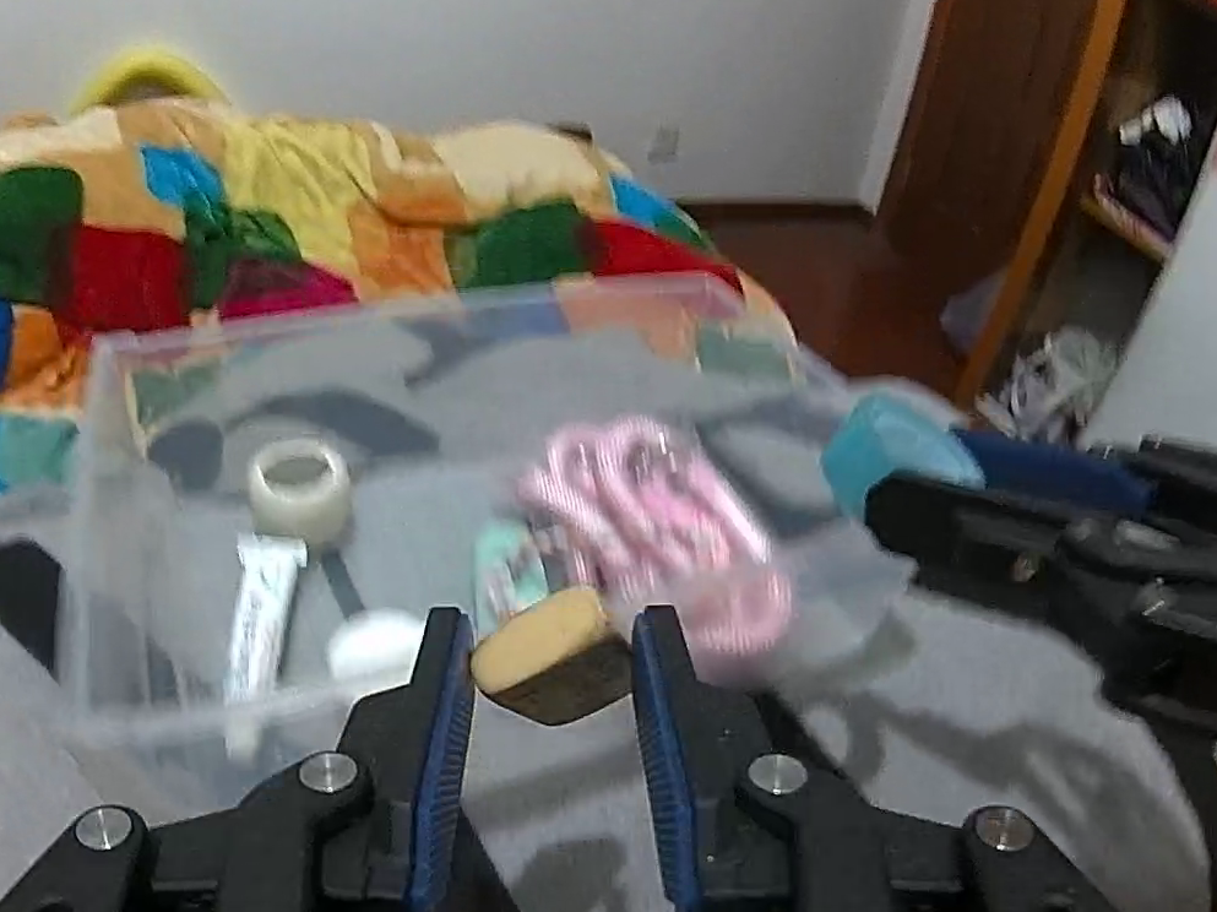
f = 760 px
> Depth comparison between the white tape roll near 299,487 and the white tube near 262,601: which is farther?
The white tape roll, I'd say.
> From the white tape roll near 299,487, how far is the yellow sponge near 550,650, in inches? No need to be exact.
Estimated: 7 in.
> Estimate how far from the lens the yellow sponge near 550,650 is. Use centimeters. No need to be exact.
About 12 cm.
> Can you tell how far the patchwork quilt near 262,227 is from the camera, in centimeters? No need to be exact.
The camera is 70 cm from the patchwork quilt near 262,227.
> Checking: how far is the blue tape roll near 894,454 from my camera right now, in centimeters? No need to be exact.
It's roughly 15 cm from the lens.
